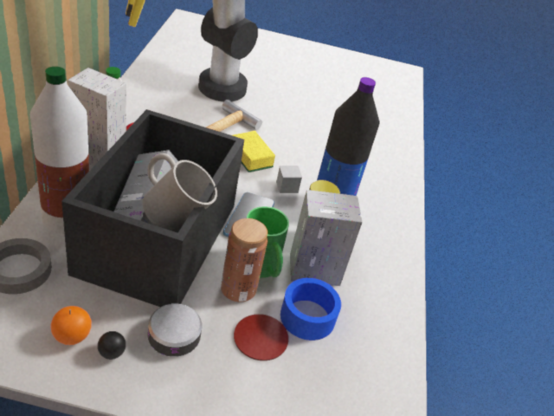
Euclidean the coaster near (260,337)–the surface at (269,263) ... 14.3 centimeters.
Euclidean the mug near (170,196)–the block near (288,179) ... 37.5 centimeters.
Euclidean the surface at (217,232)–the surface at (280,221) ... 13.6 centimeters.
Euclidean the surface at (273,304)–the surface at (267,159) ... 38.9 centimeters.
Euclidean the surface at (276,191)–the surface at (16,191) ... 76.7 centimeters.
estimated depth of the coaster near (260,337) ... 101.6 centimeters.
